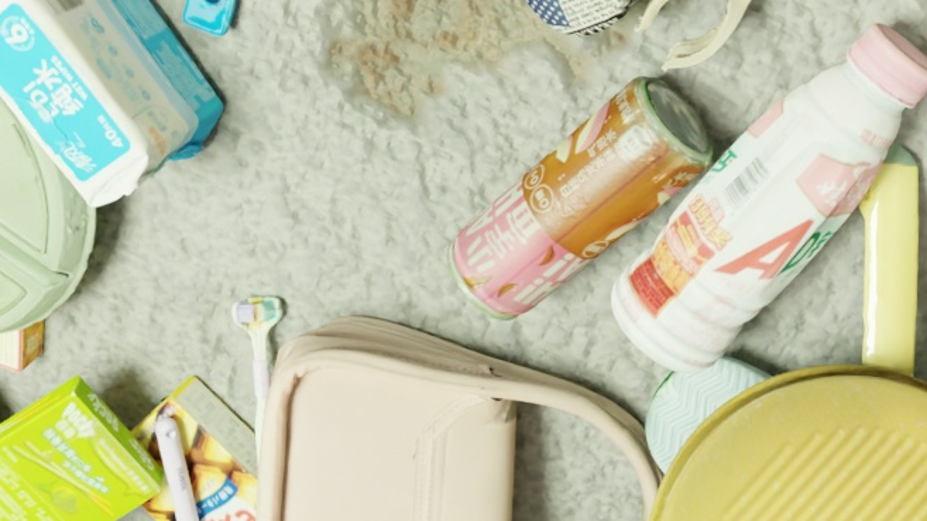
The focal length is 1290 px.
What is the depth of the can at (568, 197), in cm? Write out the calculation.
Edges: (470, 297), (693, 104)
Actual span ~ 15.2 cm
Apparent span = sqrt((693 - 470)**2 + (297 - 104)**2) = 295 px
Distance from the camera = focal length * actual span / apparent span = 1290 * 15.2 / 295 = 66.5 cm
